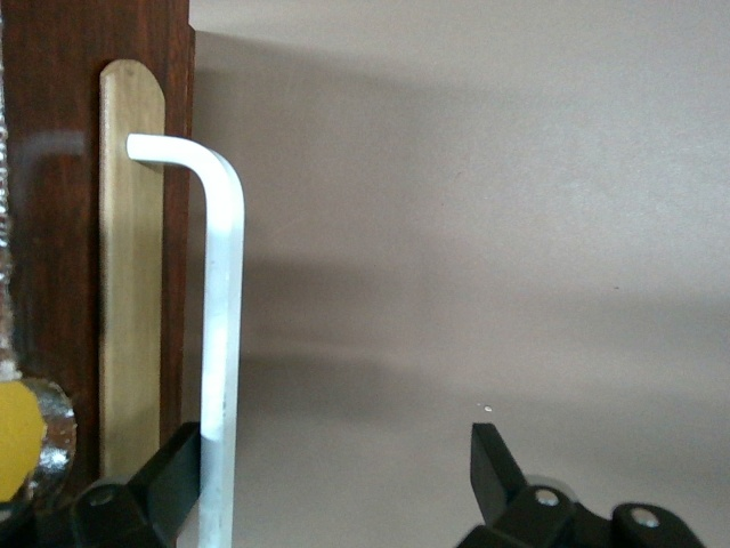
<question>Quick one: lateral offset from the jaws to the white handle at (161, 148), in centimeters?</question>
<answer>5.4 centimeters to the left.</answer>
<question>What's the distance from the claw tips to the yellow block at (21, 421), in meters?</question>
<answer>Close to 0.098 meters.</answer>
